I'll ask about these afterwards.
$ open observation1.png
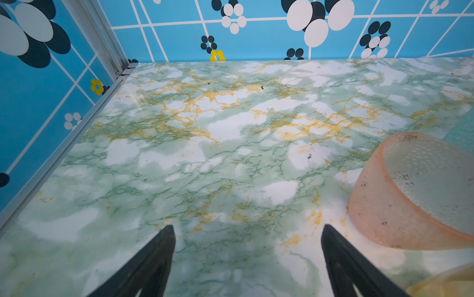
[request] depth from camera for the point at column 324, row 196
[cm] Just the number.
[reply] 18
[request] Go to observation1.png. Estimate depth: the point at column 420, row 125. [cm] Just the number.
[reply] 25
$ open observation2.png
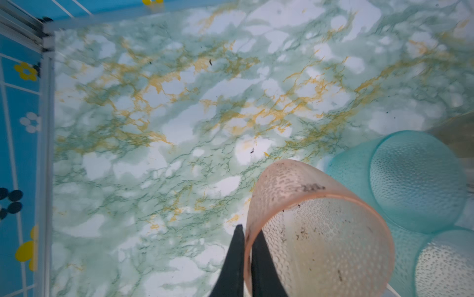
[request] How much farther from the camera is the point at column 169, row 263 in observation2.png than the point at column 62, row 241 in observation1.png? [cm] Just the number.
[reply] 9
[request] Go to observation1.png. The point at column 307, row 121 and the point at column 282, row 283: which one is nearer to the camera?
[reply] point at column 282, row 283
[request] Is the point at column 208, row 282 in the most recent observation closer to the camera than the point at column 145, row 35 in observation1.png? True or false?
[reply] True.
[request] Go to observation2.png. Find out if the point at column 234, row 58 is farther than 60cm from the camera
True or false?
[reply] False.
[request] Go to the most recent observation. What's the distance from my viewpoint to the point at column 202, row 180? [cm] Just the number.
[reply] 26
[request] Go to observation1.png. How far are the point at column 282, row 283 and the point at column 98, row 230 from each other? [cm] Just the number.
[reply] 18
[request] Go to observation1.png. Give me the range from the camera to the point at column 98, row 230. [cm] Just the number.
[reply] 16
